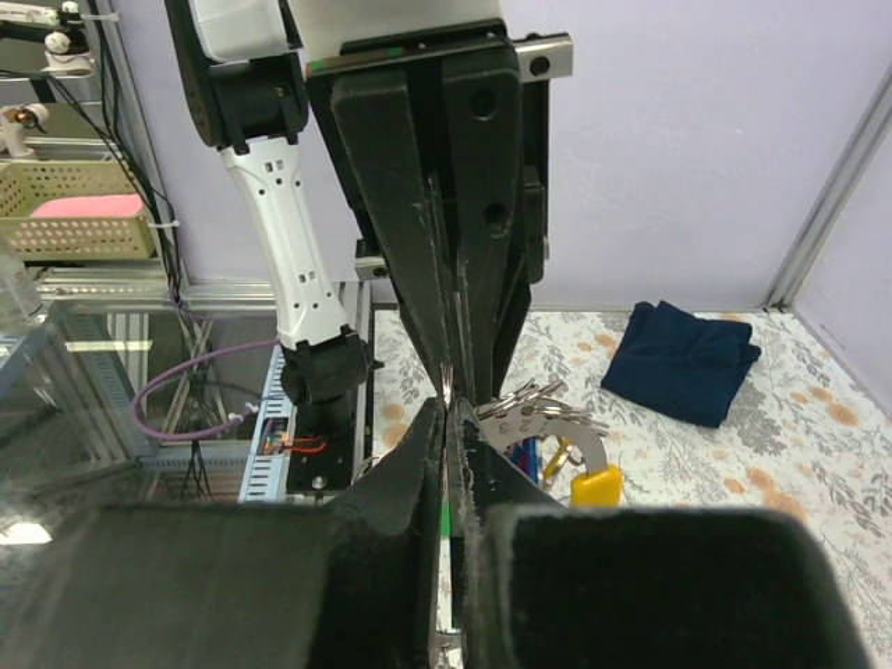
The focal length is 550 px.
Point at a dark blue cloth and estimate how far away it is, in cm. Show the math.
Pixel: (679, 365)
Edge pixels: (625, 334), (740, 384)
Size in pixels = sqrt((740 - 625)**2 + (384 - 334)**2) = 125 px
Actual size ~ 16.9 cm
Depth = focal length * actual size / size in pixels = 550 * 16.9 / 125 = 74.4 cm
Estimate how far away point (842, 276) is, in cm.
85.2
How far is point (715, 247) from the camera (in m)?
0.909
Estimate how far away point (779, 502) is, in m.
0.622
